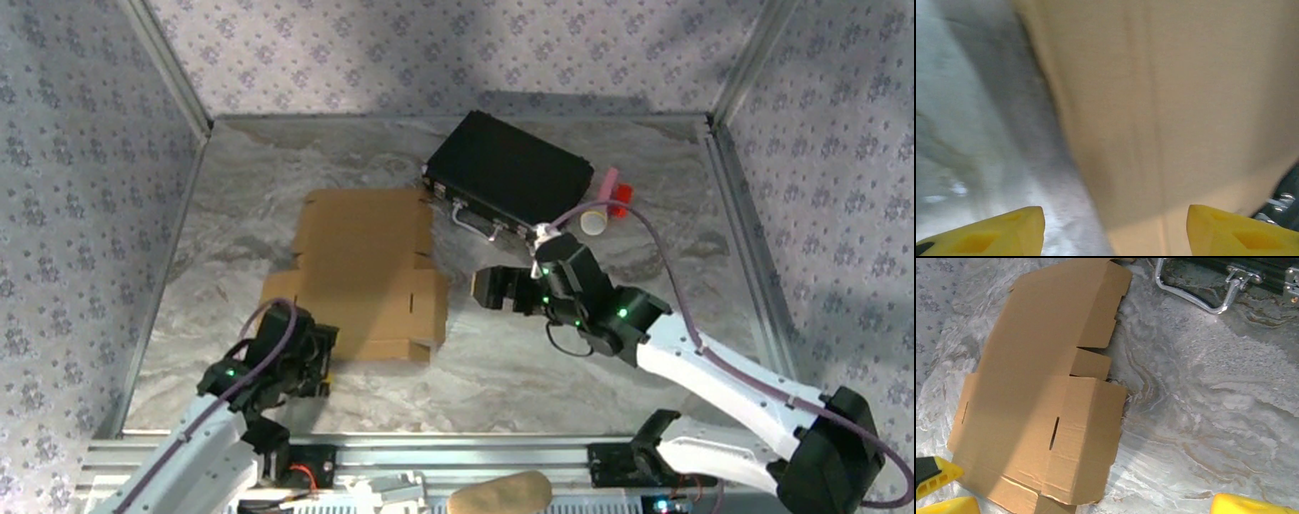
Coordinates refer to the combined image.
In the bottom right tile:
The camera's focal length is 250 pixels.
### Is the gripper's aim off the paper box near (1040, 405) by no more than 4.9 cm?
no

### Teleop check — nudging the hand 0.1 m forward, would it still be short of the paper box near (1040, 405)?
yes

